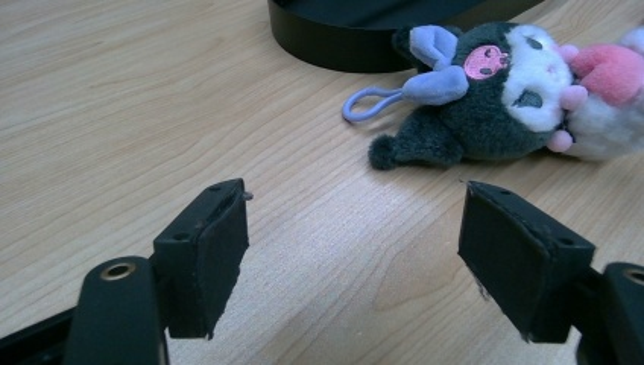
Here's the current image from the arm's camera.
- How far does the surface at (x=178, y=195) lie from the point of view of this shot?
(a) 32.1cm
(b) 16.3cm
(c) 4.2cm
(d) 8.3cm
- b
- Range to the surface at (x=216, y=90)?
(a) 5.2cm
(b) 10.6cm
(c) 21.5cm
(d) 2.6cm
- c
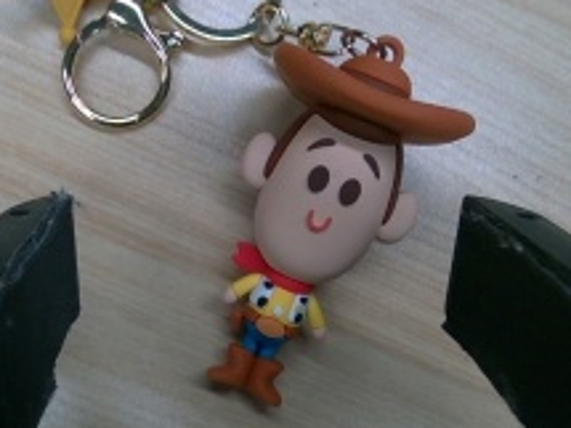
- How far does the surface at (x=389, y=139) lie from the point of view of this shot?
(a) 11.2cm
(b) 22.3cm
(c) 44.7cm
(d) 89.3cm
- a
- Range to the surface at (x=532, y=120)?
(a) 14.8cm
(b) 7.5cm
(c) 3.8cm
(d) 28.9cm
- a
